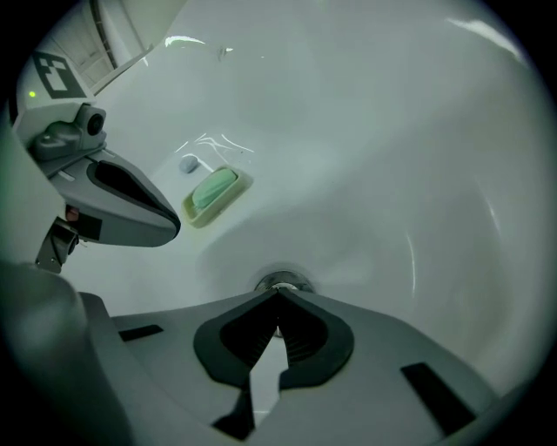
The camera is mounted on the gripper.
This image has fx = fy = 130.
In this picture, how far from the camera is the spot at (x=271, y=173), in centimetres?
Maybe 20.1 centimetres.
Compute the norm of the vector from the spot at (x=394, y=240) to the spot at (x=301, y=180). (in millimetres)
About 138 millimetres.
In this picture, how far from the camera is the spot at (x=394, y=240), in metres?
Estimated at 0.116 metres.
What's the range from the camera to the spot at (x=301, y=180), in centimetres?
I'd estimate 17.8 centimetres.
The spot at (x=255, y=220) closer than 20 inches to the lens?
Yes
